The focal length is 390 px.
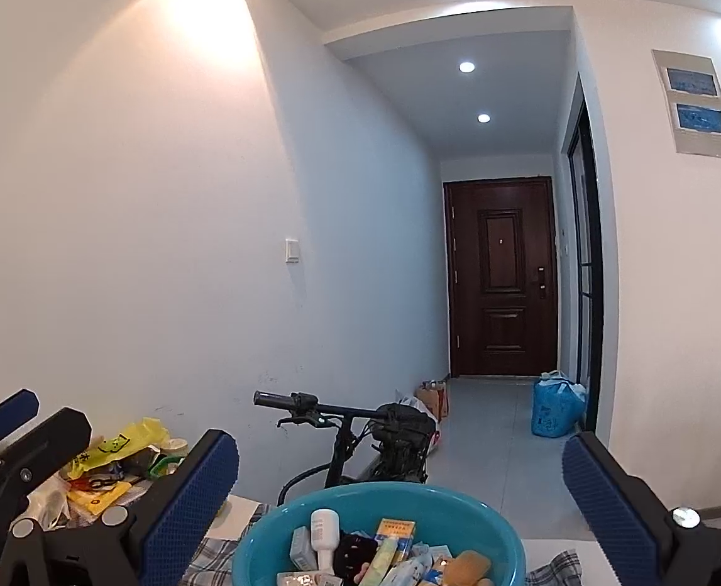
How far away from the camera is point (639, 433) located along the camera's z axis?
1.20m

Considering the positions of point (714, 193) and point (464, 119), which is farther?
point (464, 119)

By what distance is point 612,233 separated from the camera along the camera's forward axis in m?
1.29

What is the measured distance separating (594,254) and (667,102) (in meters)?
1.22

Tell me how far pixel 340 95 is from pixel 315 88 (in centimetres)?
26.5

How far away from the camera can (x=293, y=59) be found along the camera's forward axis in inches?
58.45

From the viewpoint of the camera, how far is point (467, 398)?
3.39 meters

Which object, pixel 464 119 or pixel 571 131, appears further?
pixel 464 119

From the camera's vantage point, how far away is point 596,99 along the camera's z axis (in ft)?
4.17

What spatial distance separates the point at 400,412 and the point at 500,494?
1.21 metres

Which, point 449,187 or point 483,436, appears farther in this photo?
point 449,187

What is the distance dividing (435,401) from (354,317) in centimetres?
126.1

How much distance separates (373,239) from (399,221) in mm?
520

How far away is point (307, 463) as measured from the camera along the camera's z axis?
154.1cm

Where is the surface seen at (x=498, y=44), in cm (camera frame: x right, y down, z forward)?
(72.3, -141.2, 174.1)

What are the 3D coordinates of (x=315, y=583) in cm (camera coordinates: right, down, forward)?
(-6.5, 35.1, 37.3)

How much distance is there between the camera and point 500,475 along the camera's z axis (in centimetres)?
195.1

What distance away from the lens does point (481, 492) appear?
1.80m

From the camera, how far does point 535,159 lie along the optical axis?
3.68 meters

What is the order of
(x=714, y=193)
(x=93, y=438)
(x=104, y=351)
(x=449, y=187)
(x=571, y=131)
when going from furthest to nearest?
(x=449, y=187) → (x=571, y=131) → (x=714, y=193) → (x=104, y=351) → (x=93, y=438)

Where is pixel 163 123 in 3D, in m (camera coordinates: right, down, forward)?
(-0.565, -0.484, 0.920)

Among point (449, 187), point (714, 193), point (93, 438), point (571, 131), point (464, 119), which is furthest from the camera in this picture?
point (449, 187)
